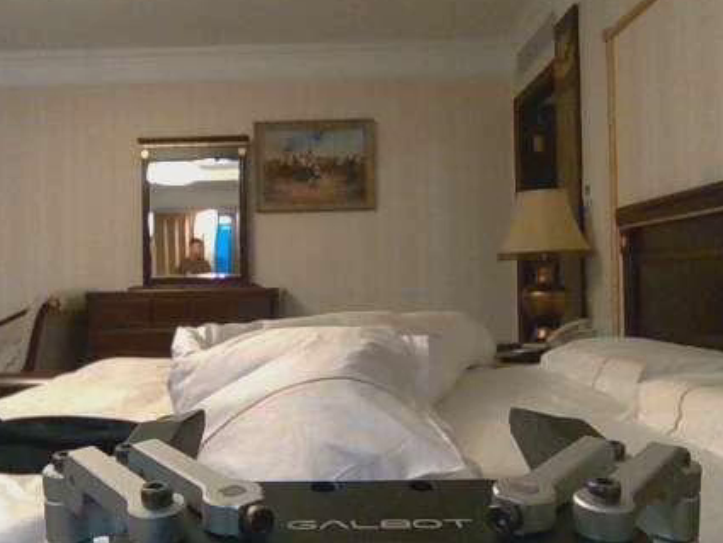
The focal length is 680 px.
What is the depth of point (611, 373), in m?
1.841
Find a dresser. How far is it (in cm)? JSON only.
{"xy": [133, 324], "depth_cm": 377.6}
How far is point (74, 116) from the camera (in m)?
4.245
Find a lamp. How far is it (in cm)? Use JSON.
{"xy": [545, 230], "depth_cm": 288.4}
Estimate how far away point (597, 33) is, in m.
2.902
